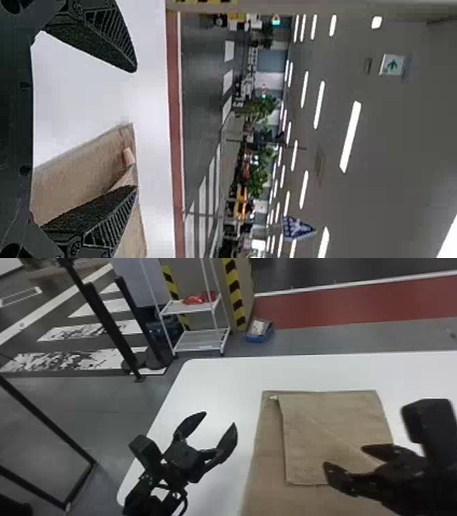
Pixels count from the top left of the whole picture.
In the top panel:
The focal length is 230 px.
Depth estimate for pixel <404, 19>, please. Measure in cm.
235.6 centimetres
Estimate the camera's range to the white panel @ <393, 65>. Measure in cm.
267.0 centimetres
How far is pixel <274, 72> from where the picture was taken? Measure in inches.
435.8 inches
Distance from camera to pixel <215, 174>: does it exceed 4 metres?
yes
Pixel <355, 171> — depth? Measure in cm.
383.5 centimetres
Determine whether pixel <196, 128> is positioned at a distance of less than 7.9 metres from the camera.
yes
